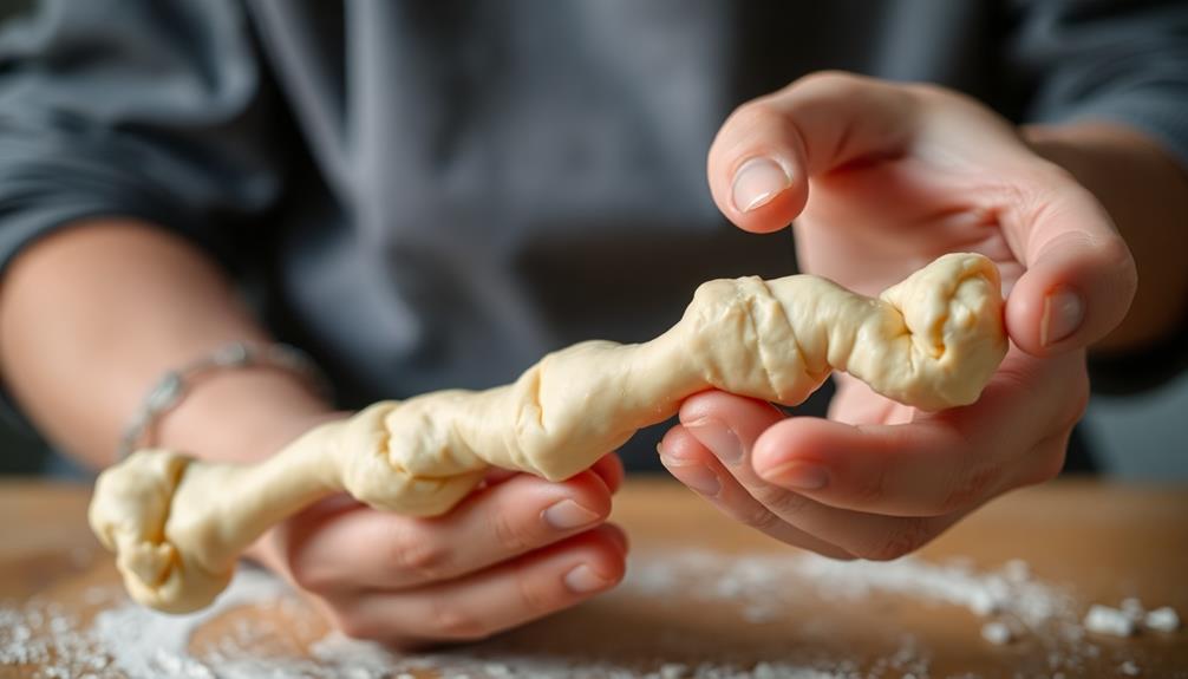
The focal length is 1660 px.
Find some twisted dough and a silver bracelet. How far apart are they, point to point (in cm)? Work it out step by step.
Twisted dough: at (554, 418), depth ≈ 35.2 cm
Silver bracelet: at (211, 364), depth ≈ 48.3 cm
Gap across the image ≈ 10.3 cm
Depth gap = 48.3 - 35.2 = 13.1 cm
Distance = √(gap across the image² + depth gap²) = √(10.3² + 13.1²) = 16.7 cm
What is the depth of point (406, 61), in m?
0.527
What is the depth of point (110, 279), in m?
0.503
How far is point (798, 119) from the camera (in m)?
0.356
